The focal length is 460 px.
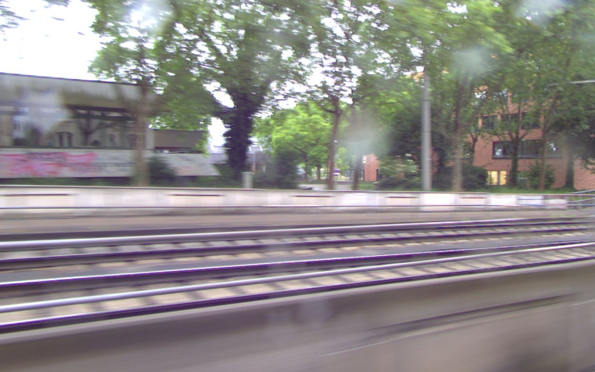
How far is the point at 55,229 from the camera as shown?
33.6 ft

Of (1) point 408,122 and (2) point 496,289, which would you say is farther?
(1) point 408,122

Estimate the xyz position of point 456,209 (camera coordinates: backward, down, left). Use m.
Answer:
(-19.84, 0.94, -6.73)

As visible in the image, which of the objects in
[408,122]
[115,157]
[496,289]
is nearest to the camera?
[496,289]

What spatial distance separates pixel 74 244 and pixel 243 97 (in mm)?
24550

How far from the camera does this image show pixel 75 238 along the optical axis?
9320mm

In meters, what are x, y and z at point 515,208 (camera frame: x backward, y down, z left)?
(-18.80, 0.86, -8.68)

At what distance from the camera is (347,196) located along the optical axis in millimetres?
16603

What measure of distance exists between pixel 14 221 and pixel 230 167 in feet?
77.9

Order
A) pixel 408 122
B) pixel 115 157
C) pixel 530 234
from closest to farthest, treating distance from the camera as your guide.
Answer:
pixel 530 234 < pixel 115 157 < pixel 408 122

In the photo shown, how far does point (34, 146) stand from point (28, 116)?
58.7 inches

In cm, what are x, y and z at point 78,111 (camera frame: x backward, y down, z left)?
(-2746, -440, 1354)

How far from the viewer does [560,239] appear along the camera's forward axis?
13.7 m

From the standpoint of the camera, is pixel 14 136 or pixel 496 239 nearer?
pixel 496 239

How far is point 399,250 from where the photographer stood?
10.4m

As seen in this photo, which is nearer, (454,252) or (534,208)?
(454,252)

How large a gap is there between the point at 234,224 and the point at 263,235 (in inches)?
47.0

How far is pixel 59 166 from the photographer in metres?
21.5

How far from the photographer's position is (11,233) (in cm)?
944

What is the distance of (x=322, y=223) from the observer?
42.6ft

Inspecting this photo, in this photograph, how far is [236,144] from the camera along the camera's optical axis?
107ft

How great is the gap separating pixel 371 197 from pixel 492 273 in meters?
9.00

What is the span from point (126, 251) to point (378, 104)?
34506 mm
